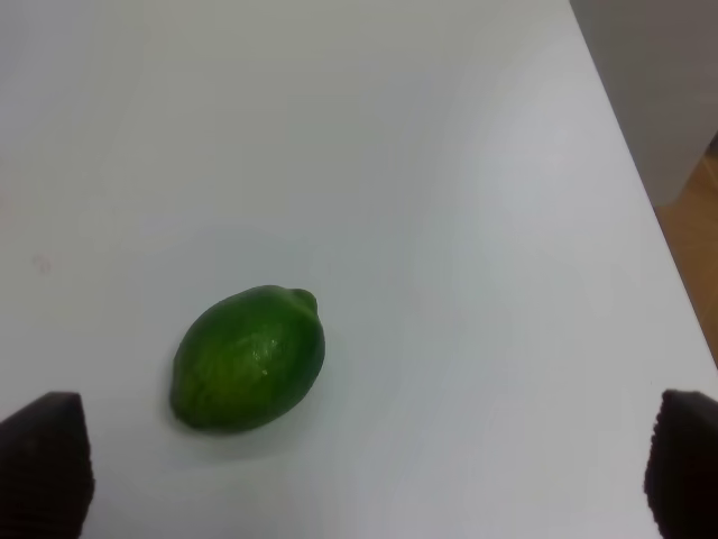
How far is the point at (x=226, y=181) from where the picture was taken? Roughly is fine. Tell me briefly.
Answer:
Roughly 47 cm from the viewpoint.
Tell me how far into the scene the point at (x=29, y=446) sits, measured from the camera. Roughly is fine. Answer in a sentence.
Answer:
The depth is 10 cm.
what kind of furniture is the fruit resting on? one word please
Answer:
table
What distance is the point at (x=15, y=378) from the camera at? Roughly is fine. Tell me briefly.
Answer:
Roughly 39 cm from the viewpoint.
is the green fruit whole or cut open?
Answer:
the green fruit is whole.
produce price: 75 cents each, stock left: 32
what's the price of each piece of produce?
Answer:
each piece costs 75 cents.
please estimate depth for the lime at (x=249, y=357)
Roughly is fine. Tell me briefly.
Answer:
33 cm, roughly.
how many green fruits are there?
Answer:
just one
